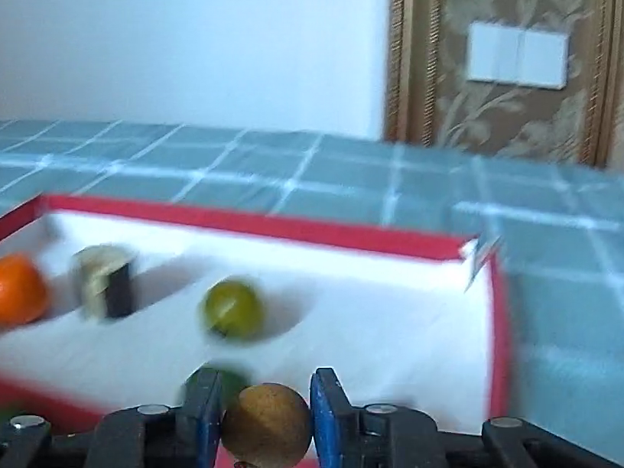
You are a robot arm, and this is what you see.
Edge to edge, the green oval fruit at column 230, row 304 spans 3.1 cm.
For the green oval fruit at column 230, row 304 versus the small brown round fruit at column 268, row 425, the deeper object is the green oval fruit.
